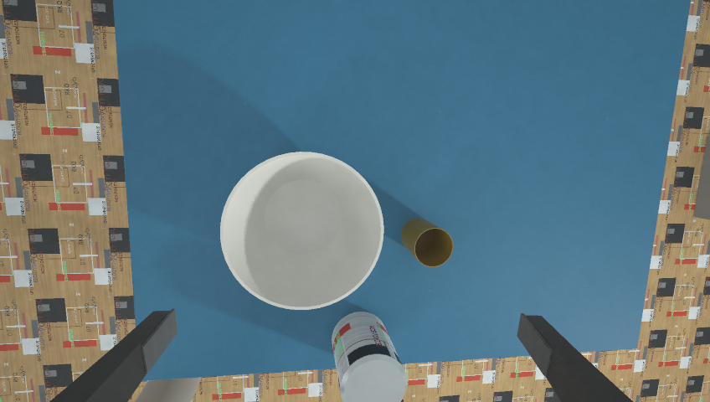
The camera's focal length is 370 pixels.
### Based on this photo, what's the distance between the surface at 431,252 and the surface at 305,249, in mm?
162 millimeters.

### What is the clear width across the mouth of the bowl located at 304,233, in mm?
159 millimeters.

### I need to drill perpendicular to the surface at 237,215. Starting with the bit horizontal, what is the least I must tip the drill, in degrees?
19 deg.

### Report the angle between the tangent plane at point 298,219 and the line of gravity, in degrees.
90 deg.

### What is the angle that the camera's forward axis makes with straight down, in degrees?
12 deg.

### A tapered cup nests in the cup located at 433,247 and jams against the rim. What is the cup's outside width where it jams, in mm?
45 millimeters.

